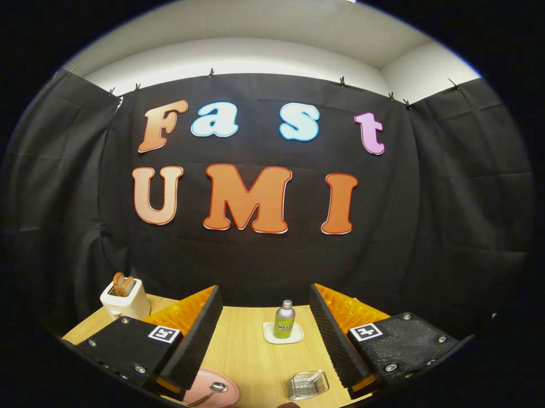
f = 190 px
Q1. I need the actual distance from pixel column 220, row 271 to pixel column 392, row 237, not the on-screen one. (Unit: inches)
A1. 35.7 in

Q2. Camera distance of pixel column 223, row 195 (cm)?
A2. 78.5 cm

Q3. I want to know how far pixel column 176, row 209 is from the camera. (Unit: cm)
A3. 78.1 cm

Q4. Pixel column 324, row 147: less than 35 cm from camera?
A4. no

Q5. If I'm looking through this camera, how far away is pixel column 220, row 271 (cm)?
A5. 80.4 cm

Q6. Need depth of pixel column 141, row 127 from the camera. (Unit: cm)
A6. 75.2 cm

